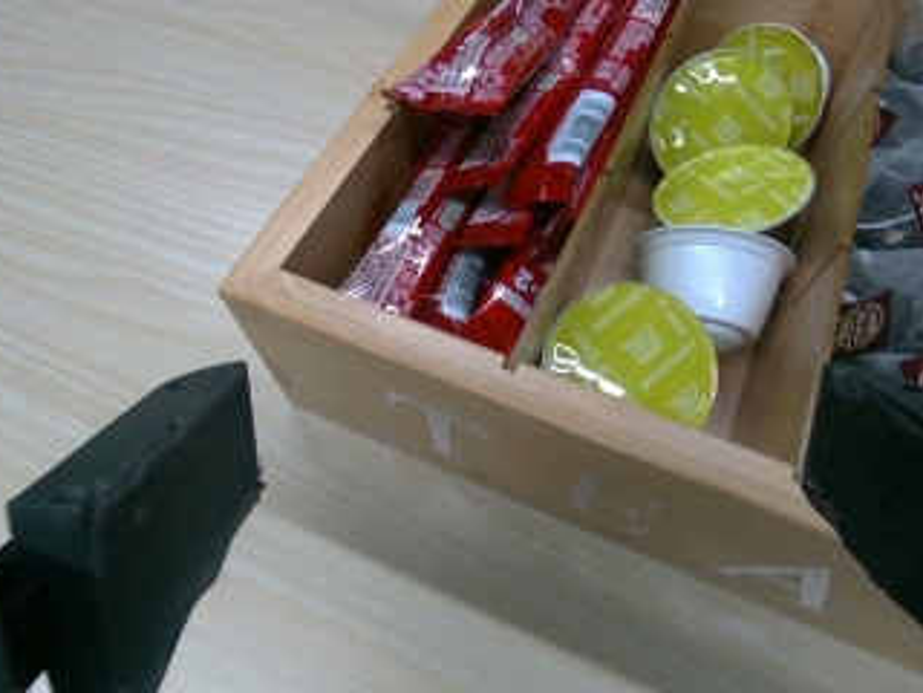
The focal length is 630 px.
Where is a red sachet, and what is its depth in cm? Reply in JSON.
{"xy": [546, 180], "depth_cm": 18.4}
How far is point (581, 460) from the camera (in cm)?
15.7
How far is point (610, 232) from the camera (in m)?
0.256
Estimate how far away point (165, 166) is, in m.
0.290
